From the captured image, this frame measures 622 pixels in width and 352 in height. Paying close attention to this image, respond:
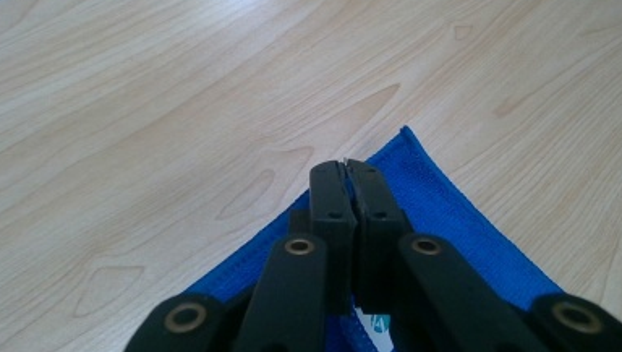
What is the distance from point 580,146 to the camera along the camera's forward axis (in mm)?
216

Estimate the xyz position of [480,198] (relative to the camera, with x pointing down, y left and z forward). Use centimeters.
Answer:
(1.2, -9.1, 19.1)

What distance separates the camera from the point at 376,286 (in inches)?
3.19

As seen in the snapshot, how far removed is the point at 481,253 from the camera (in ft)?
0.570

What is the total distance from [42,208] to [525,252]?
0.235 meters

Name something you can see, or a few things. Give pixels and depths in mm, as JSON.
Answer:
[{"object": "cloth", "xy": [457, 211], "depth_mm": 180}]

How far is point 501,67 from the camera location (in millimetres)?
235

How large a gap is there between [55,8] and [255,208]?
173 mm

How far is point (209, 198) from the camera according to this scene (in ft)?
0.559

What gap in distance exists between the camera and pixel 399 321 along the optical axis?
0.245 ft

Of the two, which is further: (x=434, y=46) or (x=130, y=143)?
(x=434, y=46)

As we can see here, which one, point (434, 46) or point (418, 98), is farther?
point (434, 46)

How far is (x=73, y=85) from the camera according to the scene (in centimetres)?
18.5

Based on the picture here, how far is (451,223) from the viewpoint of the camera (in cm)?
17.8

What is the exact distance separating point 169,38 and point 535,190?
0.229 meters

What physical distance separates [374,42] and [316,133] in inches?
3.22

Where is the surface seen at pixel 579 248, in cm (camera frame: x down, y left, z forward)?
(3.9, -14.2, 18.7)

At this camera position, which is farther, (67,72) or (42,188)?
(67,72)
